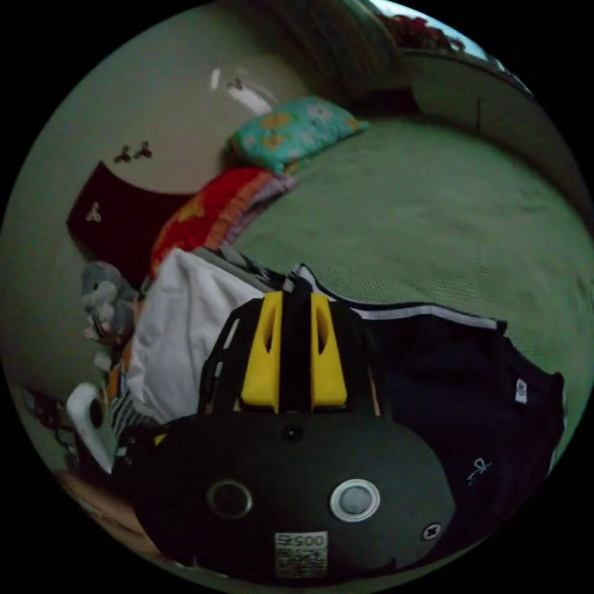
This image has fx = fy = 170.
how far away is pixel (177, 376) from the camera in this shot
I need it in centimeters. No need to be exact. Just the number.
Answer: 24
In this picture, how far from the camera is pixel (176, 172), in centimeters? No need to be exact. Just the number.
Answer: 54
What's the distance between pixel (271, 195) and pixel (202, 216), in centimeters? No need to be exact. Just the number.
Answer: 24
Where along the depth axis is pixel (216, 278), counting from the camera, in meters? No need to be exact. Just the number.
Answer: 0.25
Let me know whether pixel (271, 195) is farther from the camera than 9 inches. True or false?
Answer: True
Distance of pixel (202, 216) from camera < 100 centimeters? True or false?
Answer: True
